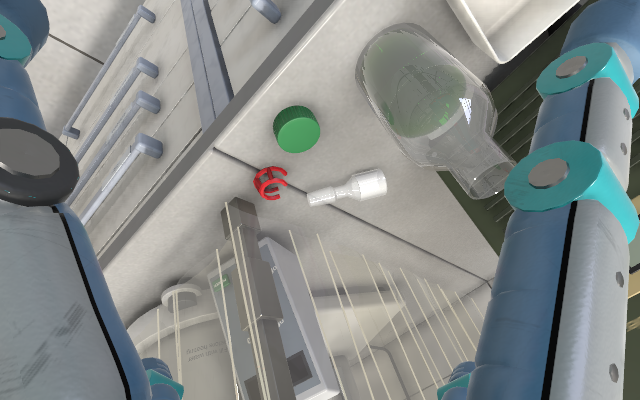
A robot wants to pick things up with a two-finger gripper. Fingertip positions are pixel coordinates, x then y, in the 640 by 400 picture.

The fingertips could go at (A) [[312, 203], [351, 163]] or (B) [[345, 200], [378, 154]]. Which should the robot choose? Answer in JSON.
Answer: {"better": "B", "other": "misses"}

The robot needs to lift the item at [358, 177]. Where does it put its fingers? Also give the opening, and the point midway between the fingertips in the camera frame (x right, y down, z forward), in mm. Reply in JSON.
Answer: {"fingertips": [[333, 190], [394, 165]], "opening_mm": 87, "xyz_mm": [58, -29, 494]}

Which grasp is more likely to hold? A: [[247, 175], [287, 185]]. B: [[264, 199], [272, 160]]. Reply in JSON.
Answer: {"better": "A", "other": "blocked"}

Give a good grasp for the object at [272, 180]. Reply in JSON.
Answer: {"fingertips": [[244, 174], [289, 186]]}

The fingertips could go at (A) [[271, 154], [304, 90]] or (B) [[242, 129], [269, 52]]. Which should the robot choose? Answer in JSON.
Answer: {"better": "A", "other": "misses"}

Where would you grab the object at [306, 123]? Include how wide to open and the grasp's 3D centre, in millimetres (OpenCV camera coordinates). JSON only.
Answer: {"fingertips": [[265, 138], [324, 113]], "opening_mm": 68, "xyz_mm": [-27, -79, 402]}

